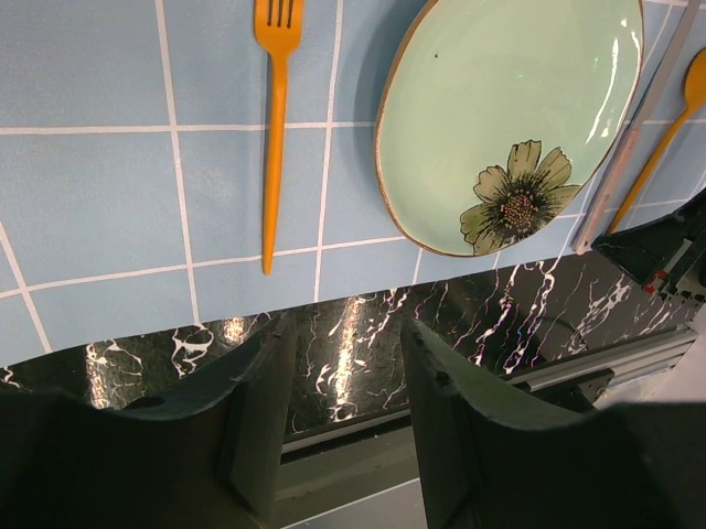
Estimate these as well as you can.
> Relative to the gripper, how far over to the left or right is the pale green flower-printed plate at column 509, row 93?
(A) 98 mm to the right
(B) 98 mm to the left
(A)
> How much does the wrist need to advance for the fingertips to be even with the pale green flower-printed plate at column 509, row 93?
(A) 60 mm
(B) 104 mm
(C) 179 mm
(C)
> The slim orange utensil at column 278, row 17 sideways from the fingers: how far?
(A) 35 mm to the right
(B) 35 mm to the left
(B)
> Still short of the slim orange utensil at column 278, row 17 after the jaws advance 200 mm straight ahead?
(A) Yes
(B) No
(B)
